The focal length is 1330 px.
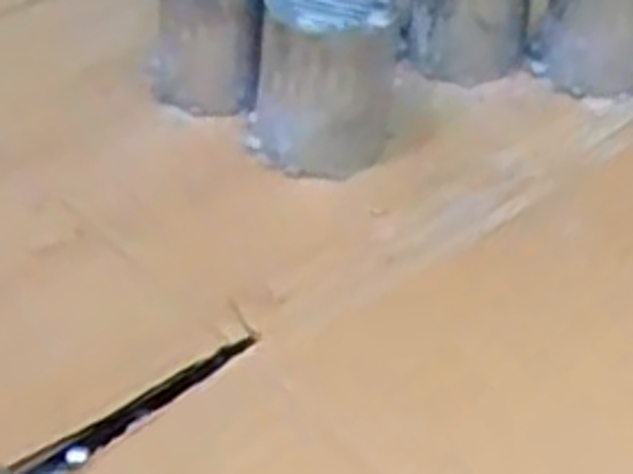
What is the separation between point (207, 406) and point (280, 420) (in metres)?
0.042

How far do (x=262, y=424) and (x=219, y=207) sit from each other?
17.1 cm

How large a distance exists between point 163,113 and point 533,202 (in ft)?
0.836

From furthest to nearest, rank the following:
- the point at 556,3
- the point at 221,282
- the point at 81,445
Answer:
the point at 556,3 → the point at 221,282 → the point at 81,445

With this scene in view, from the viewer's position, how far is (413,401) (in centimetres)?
72.9

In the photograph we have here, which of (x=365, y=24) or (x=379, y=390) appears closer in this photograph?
(x=379, y=390)

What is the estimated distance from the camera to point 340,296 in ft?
2.567

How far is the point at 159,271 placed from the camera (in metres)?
0.804

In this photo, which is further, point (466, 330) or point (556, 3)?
point (556, 3)

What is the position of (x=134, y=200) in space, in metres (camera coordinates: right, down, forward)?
(-0.116, -0.023, 0.851)

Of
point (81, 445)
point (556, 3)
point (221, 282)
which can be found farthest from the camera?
point (556, 3)

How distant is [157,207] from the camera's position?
2.766ft

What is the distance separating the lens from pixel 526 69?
96.0cm

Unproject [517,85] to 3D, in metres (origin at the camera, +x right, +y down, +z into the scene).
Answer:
(0.145, -0.109, 0.951)

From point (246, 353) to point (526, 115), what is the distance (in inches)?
11.51

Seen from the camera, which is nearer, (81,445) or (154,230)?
(81,445)

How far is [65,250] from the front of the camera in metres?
0.823

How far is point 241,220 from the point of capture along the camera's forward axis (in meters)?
0.832

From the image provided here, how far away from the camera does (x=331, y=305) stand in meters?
0.779

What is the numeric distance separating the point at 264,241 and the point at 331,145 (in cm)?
12.5

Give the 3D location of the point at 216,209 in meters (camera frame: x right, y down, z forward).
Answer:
(-0.063, -0.017, 0.839)

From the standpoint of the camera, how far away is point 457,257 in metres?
0.805

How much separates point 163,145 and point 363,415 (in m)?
0.256
